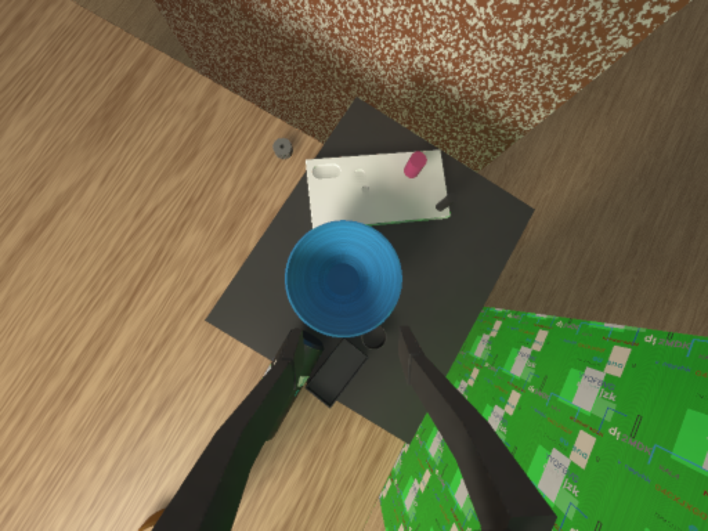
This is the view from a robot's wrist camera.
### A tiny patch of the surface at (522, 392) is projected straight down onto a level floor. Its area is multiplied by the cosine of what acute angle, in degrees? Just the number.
90

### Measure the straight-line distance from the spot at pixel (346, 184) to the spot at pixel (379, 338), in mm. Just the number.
238

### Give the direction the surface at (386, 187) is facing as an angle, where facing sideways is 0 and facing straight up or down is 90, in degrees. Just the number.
90

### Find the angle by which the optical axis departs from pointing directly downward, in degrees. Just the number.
6

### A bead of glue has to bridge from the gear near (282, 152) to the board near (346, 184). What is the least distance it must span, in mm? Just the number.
26

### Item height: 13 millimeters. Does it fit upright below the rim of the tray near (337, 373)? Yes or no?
No

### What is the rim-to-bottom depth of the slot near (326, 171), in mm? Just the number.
6

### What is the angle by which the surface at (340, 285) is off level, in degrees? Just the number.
1

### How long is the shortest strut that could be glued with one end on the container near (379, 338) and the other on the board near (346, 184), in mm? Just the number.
149

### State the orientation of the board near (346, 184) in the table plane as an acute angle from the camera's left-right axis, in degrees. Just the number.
7

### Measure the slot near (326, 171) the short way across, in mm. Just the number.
23

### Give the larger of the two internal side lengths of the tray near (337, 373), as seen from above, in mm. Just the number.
85

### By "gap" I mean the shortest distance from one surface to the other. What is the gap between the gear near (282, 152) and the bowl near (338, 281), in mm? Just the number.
150

